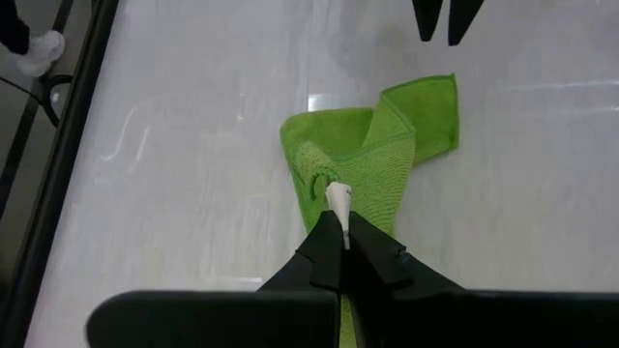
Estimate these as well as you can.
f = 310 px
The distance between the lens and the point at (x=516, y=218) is 12 inches.
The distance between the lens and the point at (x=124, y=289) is 15 inches.
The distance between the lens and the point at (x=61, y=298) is 15 inches.
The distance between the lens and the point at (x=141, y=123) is 17 inches.
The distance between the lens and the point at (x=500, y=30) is 15 inches.
